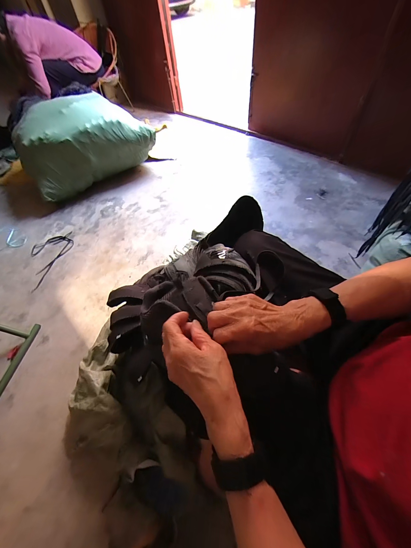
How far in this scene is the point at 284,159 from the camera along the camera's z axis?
147.3cm

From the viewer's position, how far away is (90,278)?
1029 mm

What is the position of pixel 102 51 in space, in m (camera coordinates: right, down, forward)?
(-0.838, -1.799, 1.820)

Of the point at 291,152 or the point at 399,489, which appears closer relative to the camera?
the point at 399,489

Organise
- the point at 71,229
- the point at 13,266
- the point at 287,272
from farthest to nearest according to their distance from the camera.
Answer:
the point at 71,229 → the point at 13,266 → the point at 287,272

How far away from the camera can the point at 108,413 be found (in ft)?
1.97

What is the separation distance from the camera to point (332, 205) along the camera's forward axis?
3.910 ft

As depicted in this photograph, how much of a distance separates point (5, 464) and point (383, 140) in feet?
6.84

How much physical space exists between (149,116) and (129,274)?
6.041 feet

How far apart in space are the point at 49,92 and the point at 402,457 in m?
2.40

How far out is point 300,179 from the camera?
1.32 meters

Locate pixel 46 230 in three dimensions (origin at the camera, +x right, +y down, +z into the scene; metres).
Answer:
(-0.896, -0.245, 1.267)

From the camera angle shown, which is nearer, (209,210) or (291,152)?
(291,152)

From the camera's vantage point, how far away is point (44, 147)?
115.0 cm

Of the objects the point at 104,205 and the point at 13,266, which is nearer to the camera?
the point at 13,266

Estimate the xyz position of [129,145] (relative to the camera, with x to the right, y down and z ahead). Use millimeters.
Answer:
(-451, -769, 1341)

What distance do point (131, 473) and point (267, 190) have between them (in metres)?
1.36

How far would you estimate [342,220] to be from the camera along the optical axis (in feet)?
3.62

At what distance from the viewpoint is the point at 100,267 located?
1064 mm

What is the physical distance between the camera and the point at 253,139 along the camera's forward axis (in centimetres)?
168.1

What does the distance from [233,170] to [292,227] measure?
843 mm

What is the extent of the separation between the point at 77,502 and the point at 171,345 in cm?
67.9

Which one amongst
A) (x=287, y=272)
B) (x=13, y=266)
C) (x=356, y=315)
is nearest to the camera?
(x=356, y=315)
